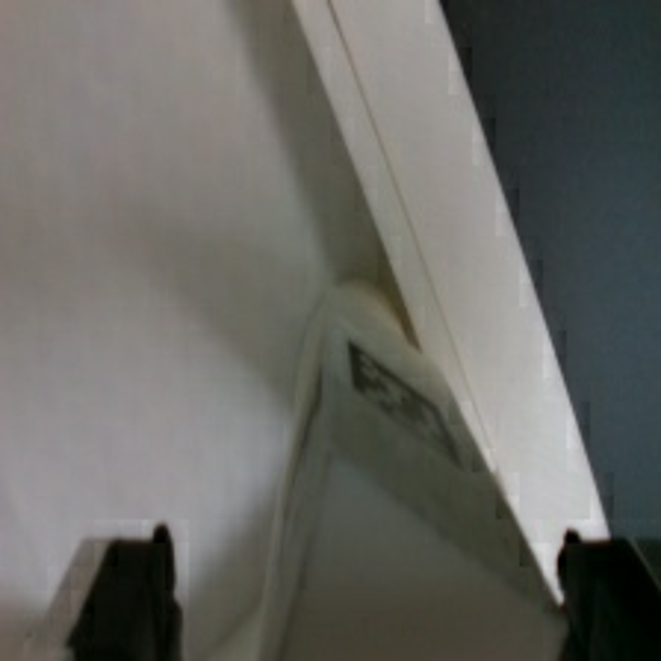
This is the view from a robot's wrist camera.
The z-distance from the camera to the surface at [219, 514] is 5.6 inches.
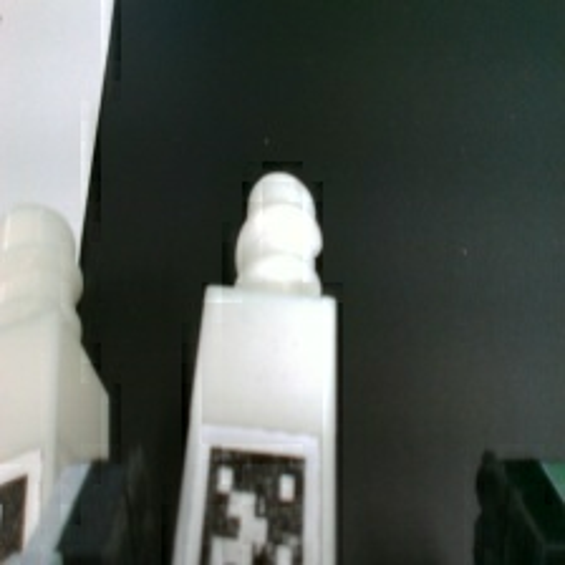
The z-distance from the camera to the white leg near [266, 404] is 3.4 inches.
